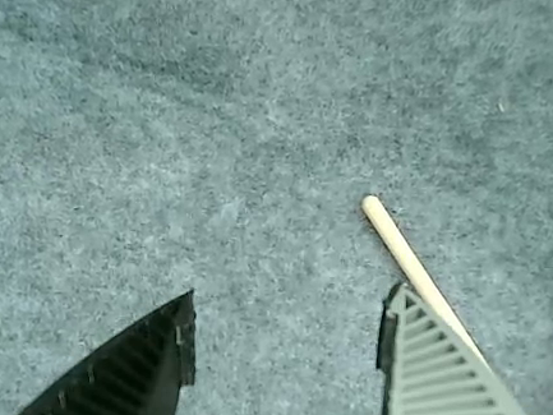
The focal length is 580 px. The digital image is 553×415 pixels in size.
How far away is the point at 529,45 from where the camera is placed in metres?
0.178

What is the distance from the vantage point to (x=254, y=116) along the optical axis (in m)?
0.177

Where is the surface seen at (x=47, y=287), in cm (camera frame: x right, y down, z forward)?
(-7.4, 2.6, 18.2)

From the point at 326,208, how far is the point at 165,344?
0.083 m

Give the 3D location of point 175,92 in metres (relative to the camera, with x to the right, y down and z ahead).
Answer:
(-0.031, -0.035, 0.175)

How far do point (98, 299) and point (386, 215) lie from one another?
0.313 feet

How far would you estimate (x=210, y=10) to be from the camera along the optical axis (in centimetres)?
17.3

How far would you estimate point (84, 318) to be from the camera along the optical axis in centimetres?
18.4

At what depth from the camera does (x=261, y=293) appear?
0.604 ft

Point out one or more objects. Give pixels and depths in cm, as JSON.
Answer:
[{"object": "grey mat", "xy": [75, 70], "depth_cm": 17.3}]

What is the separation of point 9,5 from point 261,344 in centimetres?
13.0

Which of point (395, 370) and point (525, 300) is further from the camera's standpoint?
point (525, 300)

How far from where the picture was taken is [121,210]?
0.179 meters

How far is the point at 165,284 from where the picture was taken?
0.601 ft

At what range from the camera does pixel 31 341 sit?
18.4 centimetres

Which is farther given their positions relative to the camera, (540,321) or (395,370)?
(540,321)

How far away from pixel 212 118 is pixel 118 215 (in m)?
0.043

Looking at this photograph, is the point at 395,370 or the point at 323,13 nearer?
the point at 395,370
